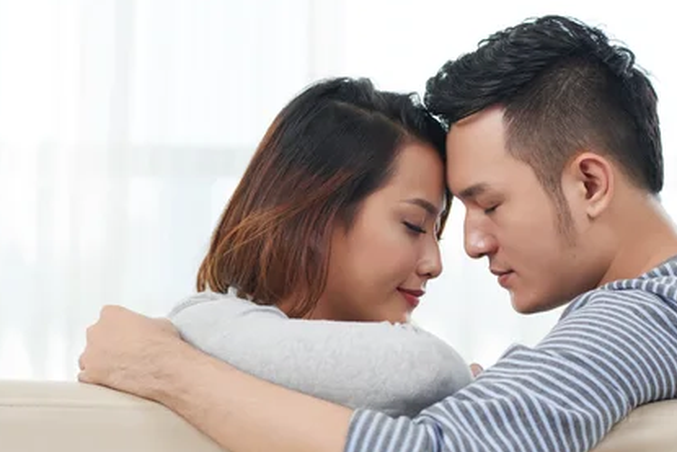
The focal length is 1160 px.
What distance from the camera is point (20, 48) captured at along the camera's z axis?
373 cm

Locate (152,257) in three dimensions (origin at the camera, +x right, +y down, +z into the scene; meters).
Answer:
(-0.59, 0.10, 3.67)

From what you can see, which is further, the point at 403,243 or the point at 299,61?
the point at 299,61

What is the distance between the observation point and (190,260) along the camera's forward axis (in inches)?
145

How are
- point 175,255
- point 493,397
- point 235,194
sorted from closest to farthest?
point 493,397, point 235,194, point 175,255

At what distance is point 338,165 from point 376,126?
0.29 ft

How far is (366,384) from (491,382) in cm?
13

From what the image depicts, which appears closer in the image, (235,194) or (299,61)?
(235,194)

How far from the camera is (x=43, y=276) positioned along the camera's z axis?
3.69 meters

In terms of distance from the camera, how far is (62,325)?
3684 mm

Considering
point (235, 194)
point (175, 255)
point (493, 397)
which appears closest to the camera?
point (493, 397)

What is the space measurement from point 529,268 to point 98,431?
71cm

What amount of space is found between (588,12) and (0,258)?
2020mm

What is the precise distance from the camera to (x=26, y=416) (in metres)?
1.09

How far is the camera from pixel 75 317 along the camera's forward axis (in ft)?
12.1

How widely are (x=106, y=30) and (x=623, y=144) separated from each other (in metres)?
2.47

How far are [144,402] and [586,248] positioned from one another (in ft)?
2.25

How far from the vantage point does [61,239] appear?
3.68m

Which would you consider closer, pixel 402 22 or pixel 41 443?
pixel 41 443

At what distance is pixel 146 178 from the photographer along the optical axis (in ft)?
12.1

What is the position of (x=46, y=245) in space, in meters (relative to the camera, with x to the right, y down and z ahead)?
(-0.93, 0.06, 3.68)

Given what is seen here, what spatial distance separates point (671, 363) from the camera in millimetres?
1147

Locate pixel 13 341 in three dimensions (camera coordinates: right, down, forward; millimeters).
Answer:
(-1036, 369, 3699)
